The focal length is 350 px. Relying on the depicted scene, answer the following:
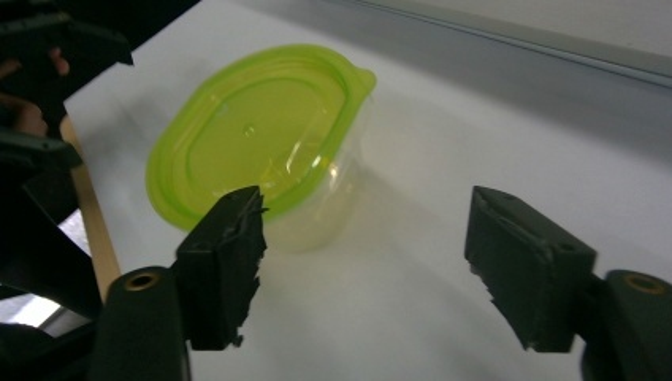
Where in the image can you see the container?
(260, 146)

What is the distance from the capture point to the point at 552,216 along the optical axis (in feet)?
0.488

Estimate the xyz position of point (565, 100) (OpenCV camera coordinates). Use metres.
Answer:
(0.118, -0.046, 0.175)

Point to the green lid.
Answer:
(238, 135)

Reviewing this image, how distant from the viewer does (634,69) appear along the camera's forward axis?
16.4 centimetres

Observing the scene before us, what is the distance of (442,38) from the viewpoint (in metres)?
0.230

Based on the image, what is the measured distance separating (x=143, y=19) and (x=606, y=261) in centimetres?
126.2

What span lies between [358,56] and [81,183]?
0.842 ft

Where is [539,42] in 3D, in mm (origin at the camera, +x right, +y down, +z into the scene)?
(113, -82, 189)

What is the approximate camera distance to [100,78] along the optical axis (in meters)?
0.396

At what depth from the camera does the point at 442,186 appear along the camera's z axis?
174 mm

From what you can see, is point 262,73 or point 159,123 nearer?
point 262,73

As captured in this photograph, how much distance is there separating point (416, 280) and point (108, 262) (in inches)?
8.07

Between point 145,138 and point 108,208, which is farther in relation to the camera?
point 145,138

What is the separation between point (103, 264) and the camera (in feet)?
0.764

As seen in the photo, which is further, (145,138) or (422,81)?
(145,138)

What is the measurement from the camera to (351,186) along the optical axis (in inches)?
7.63

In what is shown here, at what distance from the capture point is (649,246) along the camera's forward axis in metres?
0.131

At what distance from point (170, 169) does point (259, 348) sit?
0.307 ft
